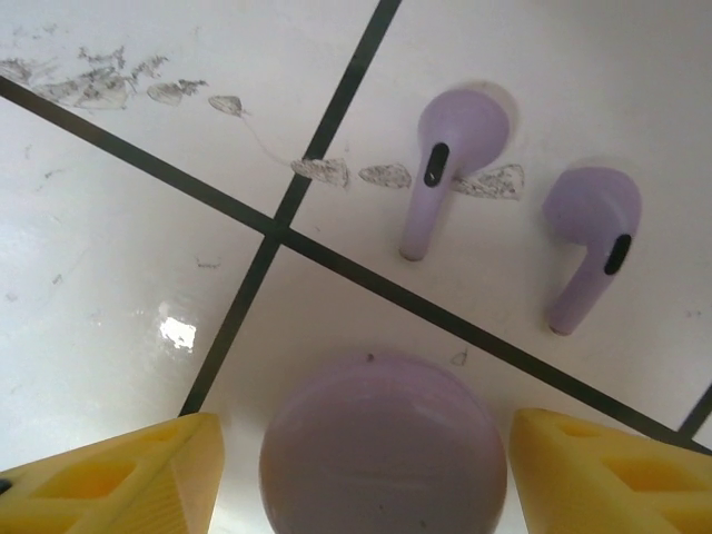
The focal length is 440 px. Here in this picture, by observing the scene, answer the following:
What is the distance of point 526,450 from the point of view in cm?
8.4

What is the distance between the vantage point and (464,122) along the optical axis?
8.2 centimetres

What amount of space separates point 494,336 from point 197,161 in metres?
0.074

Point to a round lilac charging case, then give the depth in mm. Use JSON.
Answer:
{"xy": [384, 417], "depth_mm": 79}

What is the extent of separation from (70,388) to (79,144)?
57 millimetres

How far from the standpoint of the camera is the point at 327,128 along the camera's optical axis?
9.0 cm

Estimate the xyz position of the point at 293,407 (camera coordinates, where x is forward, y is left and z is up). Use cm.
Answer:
(8.3, 1.2, -2.6)

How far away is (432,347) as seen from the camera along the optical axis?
3.80 inches

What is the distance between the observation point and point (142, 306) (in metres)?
0.099

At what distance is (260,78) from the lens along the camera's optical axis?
0.292ft

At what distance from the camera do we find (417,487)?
0.079 meters

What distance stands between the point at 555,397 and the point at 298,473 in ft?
0.190

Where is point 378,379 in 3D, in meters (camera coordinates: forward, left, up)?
(0.081, -0.004, -0.020)

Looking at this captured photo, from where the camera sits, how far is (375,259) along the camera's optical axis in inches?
3.70

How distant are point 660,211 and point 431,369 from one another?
57 mm
